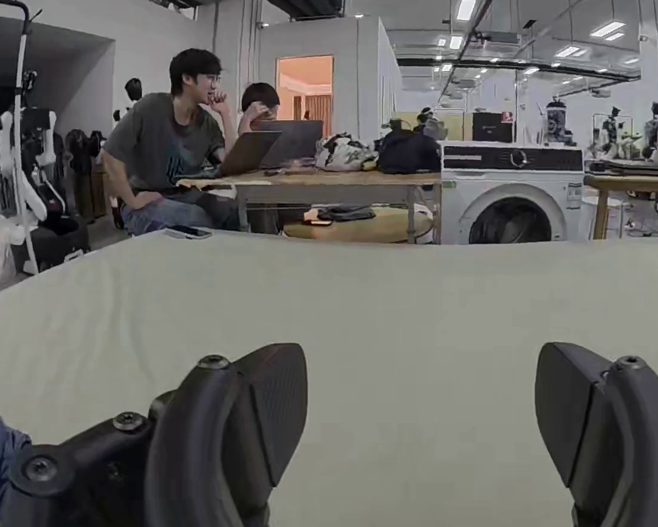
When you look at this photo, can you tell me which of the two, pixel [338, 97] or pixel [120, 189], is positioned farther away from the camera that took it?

pixel [338, 97]

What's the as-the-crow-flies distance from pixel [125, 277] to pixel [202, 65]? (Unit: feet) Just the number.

3.2

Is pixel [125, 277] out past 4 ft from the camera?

No

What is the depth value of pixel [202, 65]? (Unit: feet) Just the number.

4.1

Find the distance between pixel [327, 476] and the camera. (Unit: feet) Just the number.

1.0

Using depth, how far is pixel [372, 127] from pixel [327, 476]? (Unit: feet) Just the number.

20.2

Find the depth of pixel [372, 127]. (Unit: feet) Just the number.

19.0

